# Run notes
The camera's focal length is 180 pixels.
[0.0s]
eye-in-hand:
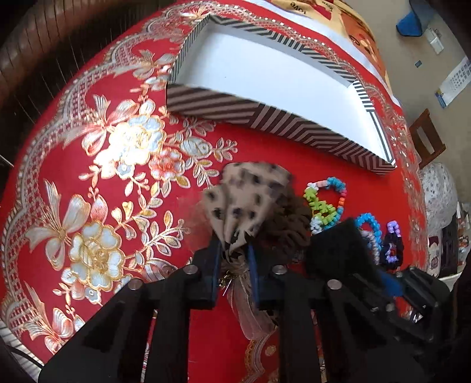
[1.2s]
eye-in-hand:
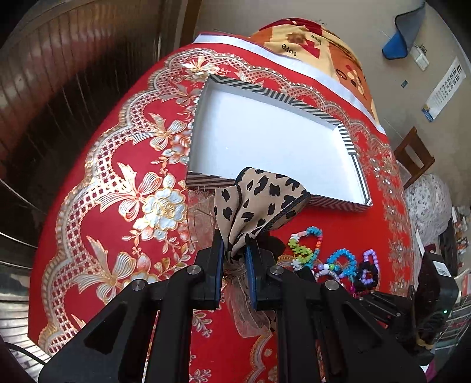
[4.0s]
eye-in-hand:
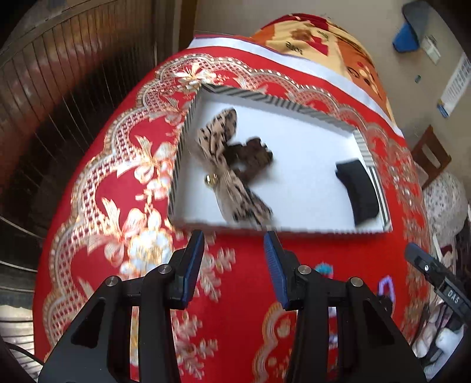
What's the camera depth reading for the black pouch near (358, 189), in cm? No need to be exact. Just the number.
24
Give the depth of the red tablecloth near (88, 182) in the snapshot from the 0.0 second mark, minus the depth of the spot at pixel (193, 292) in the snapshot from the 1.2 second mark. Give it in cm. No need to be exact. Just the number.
5
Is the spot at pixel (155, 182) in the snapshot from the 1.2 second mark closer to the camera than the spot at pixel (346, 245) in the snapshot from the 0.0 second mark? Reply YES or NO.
NO
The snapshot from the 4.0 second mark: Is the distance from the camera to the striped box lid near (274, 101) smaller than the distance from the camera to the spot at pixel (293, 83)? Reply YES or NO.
YES
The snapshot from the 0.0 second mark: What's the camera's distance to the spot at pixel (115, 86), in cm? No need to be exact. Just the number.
14
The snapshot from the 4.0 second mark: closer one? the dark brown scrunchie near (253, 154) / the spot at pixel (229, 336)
spot at pixel (229, 336)
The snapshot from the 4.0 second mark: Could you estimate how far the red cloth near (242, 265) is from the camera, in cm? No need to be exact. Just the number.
18
